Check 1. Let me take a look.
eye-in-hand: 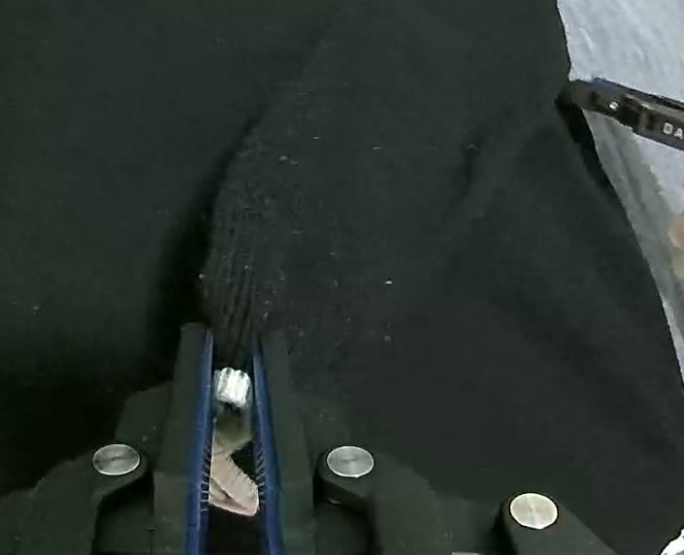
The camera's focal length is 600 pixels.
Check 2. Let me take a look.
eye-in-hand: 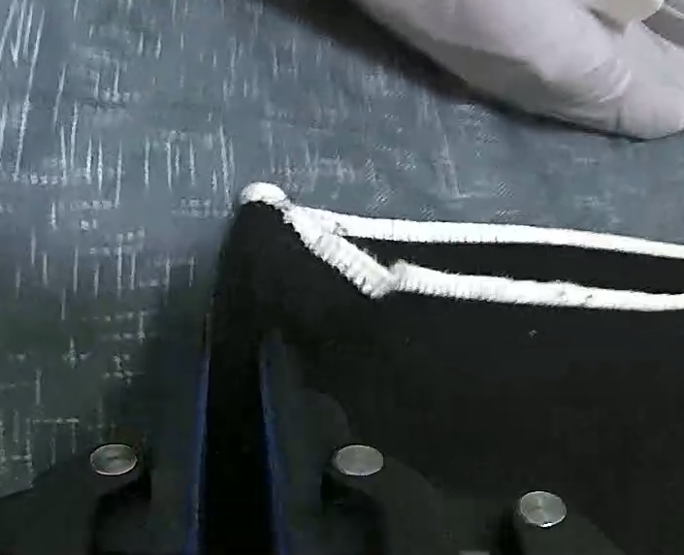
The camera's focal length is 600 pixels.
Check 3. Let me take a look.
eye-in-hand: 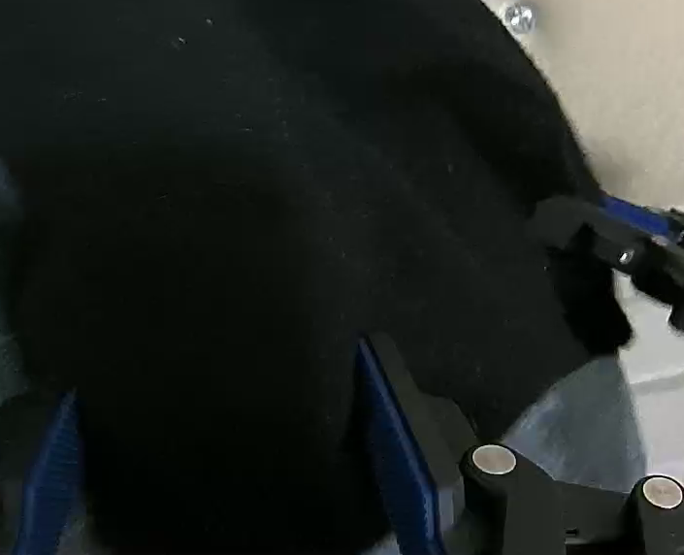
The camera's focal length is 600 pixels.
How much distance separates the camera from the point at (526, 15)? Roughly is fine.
34 cm
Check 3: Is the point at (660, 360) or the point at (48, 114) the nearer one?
the point at (48, 114)
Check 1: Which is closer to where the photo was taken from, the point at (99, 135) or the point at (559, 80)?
the point at (99, 135)
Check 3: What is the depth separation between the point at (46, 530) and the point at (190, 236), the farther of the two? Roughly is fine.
4 cm
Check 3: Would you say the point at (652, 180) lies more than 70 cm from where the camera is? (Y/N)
N
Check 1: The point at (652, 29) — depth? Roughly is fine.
64 cm
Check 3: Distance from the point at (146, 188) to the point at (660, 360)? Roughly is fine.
40 cm
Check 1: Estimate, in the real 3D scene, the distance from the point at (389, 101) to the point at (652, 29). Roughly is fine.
57 cm
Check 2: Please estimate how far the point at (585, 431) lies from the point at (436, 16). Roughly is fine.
13 cm
